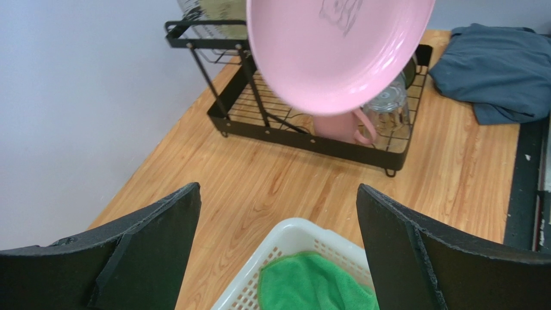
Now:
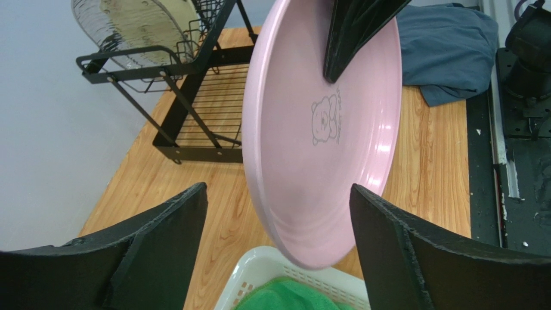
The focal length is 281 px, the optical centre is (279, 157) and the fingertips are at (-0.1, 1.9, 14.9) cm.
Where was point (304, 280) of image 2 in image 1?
[331, 256]
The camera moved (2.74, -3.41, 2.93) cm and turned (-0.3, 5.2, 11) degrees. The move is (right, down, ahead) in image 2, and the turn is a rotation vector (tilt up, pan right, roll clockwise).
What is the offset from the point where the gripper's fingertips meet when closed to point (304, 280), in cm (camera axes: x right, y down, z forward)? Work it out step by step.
Same point in image 1: (331, 256)
Lens distortion: small
With the camera's turn undone = (331, 256) rotated by (0.3, -5.2, -11) degrees = (322, 244)
Parallax in y = 244 - 280 = -36 px
Pixels from centre = 244 - 157 = 87 px
Depth = (focal length · move down - pixels from centre · move ahead) / parallax = (281 · (-3.41) - 87 · 2.93) / (-36) = (-958.21 - 254.91) / (-36) = -1213.12 / (-36) = 33.7 cm
Right of the camera = (x - centre x) · depth / focal length = (304 - 279) · 33.7 / 281 = 3.0 cm
Down from the camera = (y - centre y) · depth / focal length = (280 - 157) · 33.7 / 281 = 14.8 cm
Offset = (right, down, depth) - fingertips = (3.0, 14.8, 33.7) - (-0.1, 1.9, 14.9) = (3.1, 12.9, 18.8) cm
Would the fingertips close on that exact spot? no
